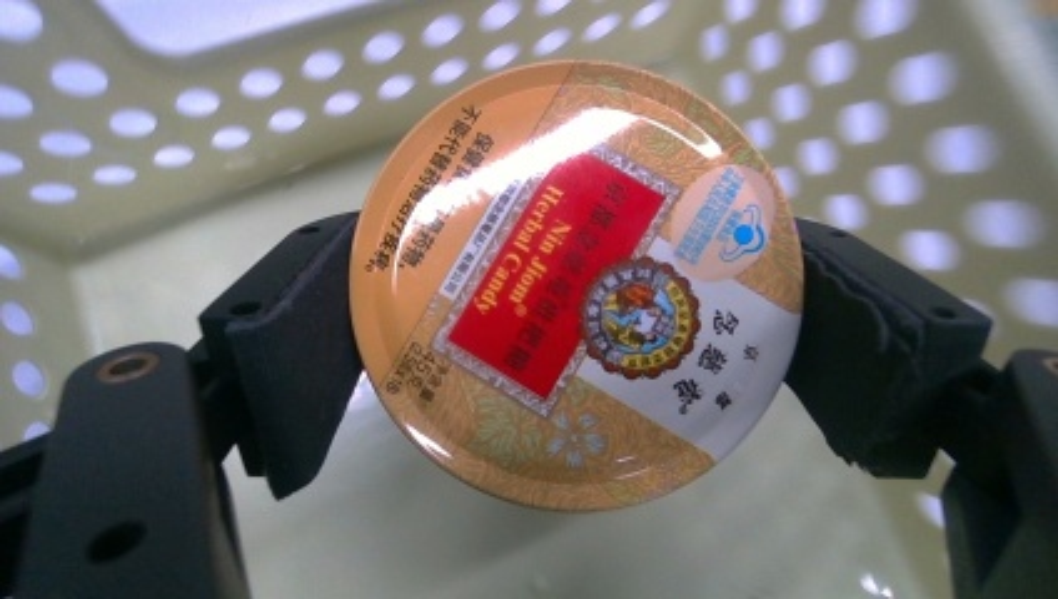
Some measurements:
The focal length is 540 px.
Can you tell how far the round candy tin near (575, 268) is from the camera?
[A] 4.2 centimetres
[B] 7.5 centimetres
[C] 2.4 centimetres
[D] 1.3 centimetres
[B] 7.5 centimetres

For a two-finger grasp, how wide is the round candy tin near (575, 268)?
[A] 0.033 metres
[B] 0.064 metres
[B] 0.064 metres

